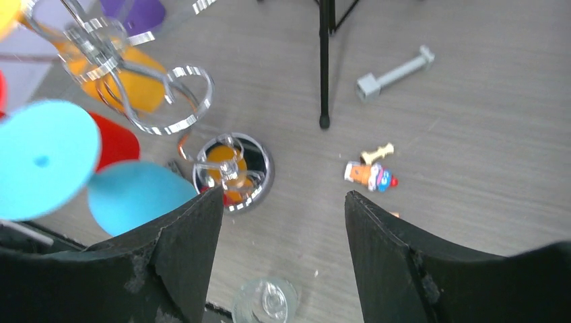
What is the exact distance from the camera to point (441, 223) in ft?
1.43

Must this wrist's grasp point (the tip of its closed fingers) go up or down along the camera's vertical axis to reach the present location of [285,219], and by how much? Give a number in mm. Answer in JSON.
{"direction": "down", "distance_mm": 76}

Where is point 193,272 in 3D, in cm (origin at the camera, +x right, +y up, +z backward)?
(-3.4, -4.0, -10.6)

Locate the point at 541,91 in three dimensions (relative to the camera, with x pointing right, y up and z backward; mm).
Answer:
(418, 117, -475)

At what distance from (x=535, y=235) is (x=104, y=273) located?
532mm

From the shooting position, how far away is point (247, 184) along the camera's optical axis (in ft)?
1.61

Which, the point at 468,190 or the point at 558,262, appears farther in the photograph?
the point at 468,190

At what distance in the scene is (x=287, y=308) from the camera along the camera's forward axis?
1.239 ft

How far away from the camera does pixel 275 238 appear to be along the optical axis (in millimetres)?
471

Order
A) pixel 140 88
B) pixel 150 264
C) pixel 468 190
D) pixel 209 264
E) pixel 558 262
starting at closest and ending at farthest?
1. pixel 558 262
2. pixel 150 264
3. pixel 209 264
4. pixel 140 88
5. pixel 468 190

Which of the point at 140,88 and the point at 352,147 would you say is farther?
the point at 352,147

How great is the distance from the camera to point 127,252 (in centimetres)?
6.8

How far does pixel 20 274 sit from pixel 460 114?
0.56 meters

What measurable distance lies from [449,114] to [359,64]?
0.18m

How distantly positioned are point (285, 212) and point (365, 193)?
0.439ft

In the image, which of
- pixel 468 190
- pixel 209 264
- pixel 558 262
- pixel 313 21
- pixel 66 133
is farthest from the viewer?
pixel 313 21

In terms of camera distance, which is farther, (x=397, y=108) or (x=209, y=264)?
(x=397, y=108)

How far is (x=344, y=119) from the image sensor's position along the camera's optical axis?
519 millimetres

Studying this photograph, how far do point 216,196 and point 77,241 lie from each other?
542mm

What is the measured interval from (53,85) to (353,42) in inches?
27.10

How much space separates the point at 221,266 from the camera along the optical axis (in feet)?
1.54

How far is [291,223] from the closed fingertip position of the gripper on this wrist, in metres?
0.34

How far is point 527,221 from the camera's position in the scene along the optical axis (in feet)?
1.37

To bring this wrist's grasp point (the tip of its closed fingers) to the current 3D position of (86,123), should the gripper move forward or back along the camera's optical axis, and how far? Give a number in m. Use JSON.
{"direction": "forward", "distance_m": 0.028}

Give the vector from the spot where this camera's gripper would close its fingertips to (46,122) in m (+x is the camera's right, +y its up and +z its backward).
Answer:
(-0.148, 0.042, -0.031)

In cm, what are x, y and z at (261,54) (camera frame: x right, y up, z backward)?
(-5.3, 22.2, -59.9)

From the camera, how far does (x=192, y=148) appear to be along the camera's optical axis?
55.3 centimetres
